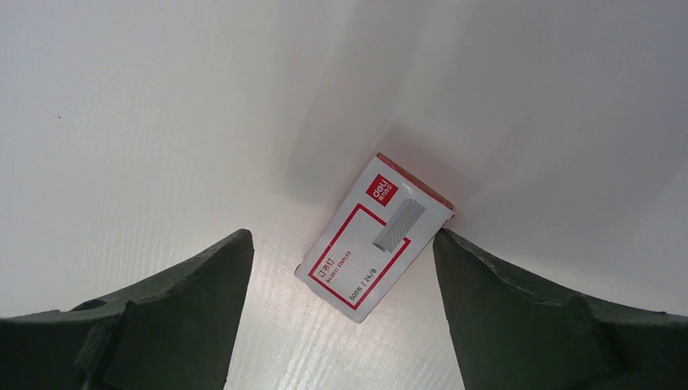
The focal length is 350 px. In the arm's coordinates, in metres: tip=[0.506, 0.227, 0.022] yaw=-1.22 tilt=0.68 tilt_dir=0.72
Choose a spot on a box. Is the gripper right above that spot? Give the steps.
Box: pixel (393, 213)
Spot straight below the gripper: (344, 233)
Offset right in the image ≈ 0.021 m
Offset up in the image ≈ 0.010 m
Image right, in the arm's axes = (cos(yaw), sin(yaw)) = (cos(-1.22), sin(-1.22)) = (0.344, -0.939)
Image up, in the arm's axes = (-sin(yaw), cos(yaw)) = (0.939, 0.344)
Move = offset right * image right + offset up * image up = 0.021 * (0.344, -0.939) + 0.010 * (0.939, 0.344) = (0.017, -0.016) m
New position = tip + move = (0.506, 0.227) + (0.017, -0.016) = (0.523, 0.211) m
Distance to move = sqrt(0.017^2 + (-0.016)^2) = 0.023 m
Lined up (within 0.02 m)? 0.023 >= 0.02, so no
